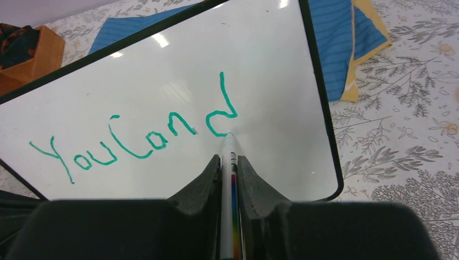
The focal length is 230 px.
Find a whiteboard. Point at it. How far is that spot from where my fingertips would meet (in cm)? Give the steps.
Where the fingertips would meet: pixel (230, 161), depth ≈ 14.9 cm
Whiteboard: pixel (96, 113), depth ≈ 19.1 cm
Ahead = object depth − fingertip depth = 19.1 − 14.9 = 4.2 cm
Right of the fingertips ≈ -11.0 cm
Down from the fingertips ≈ -3.4 cm
Distance = √(ahead² + right² + down²) = √(4.2² + (-11.0)² + (-3.4)²) = 12.3 cm
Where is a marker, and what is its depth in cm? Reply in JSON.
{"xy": [230, 236], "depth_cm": 9.2}
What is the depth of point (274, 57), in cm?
16.4
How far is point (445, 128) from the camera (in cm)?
26.6
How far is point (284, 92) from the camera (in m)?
0.177
